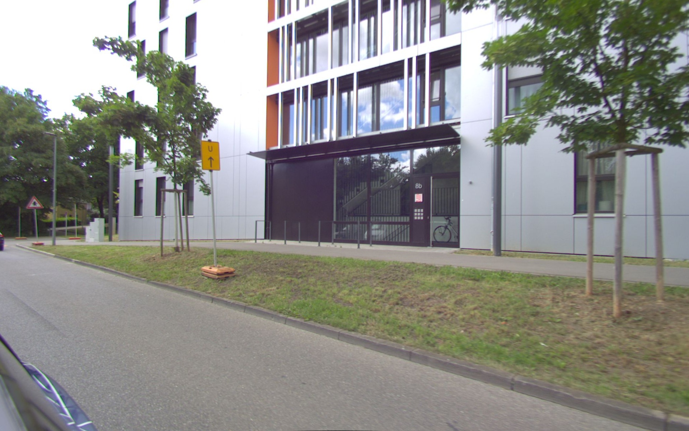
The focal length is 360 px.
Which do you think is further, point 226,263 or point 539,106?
point 226,263

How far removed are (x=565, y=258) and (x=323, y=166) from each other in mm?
8918

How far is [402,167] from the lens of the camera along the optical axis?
46.5 ft

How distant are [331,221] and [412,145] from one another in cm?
420

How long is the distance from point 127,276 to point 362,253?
5944mm

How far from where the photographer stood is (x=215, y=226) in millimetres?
17788

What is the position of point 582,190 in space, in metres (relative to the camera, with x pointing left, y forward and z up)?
(-6.54, 9.65, 0.62)

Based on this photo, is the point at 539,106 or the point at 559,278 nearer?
the point at 539,106

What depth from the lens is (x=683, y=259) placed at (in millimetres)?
7500

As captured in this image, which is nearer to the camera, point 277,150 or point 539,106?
point 539,106

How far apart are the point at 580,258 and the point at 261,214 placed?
12.0m

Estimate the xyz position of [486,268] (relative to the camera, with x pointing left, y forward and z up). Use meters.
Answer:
(-2.68, 6.51, -0.97)

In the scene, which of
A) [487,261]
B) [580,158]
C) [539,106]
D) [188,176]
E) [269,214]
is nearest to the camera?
[539,106]

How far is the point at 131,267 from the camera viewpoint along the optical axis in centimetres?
989

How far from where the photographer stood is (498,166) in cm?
1044

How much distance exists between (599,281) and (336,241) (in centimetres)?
932

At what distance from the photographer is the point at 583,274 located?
571 centimetres

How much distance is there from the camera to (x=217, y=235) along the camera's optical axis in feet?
58.0

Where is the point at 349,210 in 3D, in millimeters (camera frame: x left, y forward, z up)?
(-465, 16653, 174)

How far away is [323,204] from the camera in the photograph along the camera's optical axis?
46.6 ft

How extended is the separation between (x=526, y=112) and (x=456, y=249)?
5.47 meters

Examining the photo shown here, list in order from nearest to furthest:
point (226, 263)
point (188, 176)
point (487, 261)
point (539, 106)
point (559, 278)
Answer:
point (539, 106), point (559, 278), point (487, 261), point (226, 263), point (188, 176)

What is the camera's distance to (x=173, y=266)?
29.8 feet
